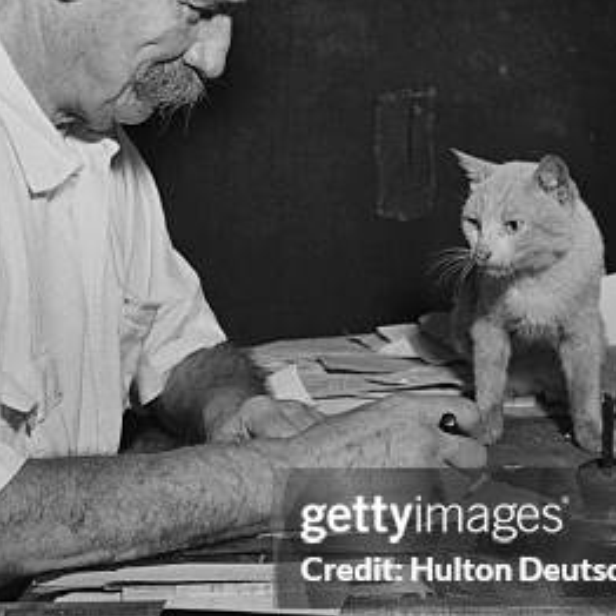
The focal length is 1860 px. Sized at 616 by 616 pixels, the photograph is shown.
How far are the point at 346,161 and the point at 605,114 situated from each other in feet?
1.46

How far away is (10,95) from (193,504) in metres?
0.57

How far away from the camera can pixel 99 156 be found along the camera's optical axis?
94.3 inches

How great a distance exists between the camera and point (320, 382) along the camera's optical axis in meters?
2.71

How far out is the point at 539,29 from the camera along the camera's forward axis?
3201mm

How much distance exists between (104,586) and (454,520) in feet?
1.11

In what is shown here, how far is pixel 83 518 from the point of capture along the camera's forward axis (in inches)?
68.6

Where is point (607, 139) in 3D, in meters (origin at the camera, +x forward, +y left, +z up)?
(3.21, -0.51, 0.28)

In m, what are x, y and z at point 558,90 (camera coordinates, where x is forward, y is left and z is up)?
(3.21, -0.42, 0.37)

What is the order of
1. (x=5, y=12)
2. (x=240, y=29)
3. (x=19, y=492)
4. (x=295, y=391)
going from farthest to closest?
(x=240, y=29) → (x=295, y=391) → (x=5, y=12) → (x=19, y=492)

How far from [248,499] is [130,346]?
90 centimetres

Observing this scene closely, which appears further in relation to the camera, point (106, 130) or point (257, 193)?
point (257, 193)

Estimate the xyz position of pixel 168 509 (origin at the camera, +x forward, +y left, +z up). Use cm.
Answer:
(181, 14, -20)

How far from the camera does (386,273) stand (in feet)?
10.8

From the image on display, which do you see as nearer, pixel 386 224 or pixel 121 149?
pixel 121 149

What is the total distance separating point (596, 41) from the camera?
10.5 feet

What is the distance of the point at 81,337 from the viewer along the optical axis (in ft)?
7.53

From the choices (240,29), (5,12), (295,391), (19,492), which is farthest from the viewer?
(240,29)

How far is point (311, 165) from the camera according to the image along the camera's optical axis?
10.7 feet

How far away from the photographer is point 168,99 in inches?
90.1

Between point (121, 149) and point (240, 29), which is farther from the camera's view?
point (240, 29)

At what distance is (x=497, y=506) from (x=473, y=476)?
343mm

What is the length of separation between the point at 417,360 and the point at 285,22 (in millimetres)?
708
